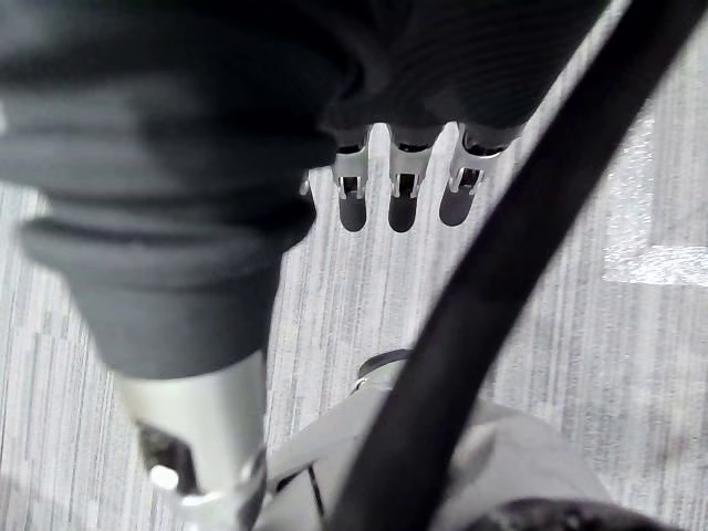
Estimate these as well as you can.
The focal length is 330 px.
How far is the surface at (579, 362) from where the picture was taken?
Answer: ~47.5 centimeters
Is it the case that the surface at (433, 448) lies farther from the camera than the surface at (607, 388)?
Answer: No
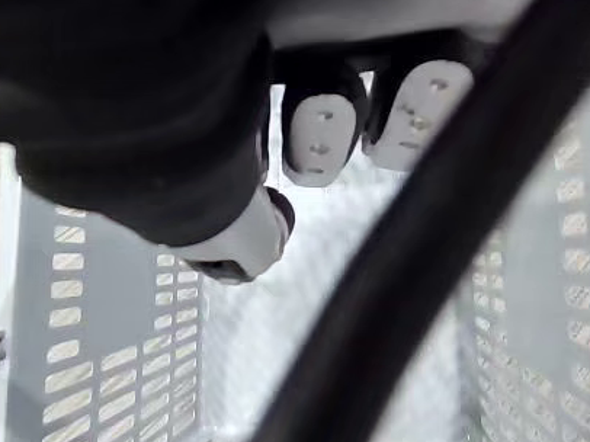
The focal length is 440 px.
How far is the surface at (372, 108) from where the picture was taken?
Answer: ~10.1 centimeters
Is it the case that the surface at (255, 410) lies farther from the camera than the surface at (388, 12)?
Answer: Yes
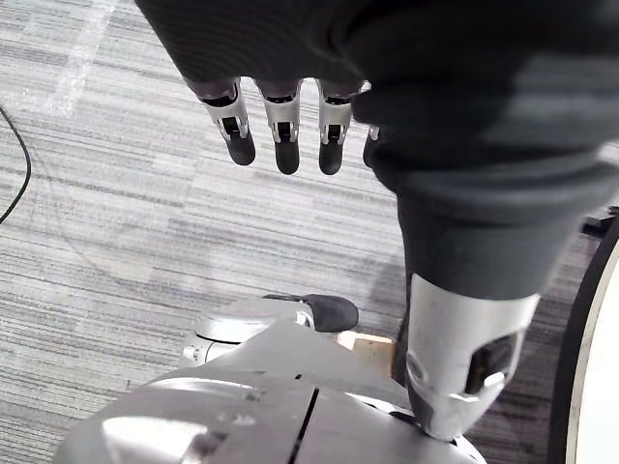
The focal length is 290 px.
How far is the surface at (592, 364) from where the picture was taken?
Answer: ~20.5 centimeters
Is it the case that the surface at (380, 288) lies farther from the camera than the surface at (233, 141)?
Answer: Yes
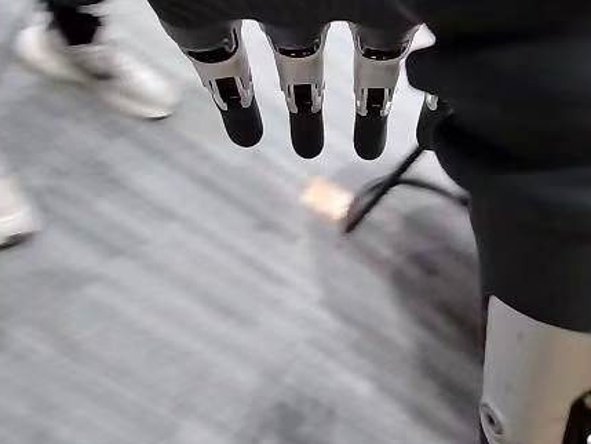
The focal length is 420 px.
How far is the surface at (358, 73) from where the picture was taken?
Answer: ~15.0 centimeters
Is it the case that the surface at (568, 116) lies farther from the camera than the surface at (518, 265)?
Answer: No
